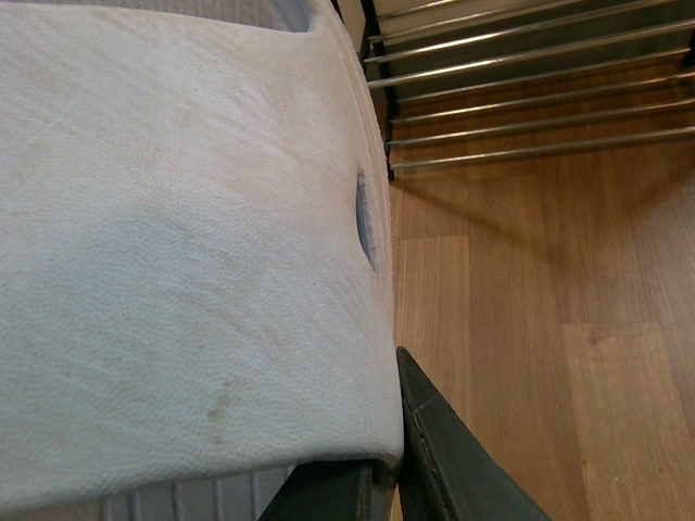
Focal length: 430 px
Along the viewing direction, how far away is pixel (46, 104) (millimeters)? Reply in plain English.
The estimated depth of pixel (46, 104) from the camera is 61 mm.

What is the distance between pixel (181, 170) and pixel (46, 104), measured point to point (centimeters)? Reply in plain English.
A straight line from pixel (181, 170) to pixel (46, 104) would be 2.2 cm long.

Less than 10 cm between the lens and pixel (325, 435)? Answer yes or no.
Yes

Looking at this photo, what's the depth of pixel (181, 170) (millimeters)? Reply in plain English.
Measured from the camera, pixel (181, 170) is 61 mm away.

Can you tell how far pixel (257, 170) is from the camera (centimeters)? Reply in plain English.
Seen from the camera, pixel (257, 170) lies at a depth of 6.6 cm.

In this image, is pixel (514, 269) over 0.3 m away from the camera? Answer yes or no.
Yes

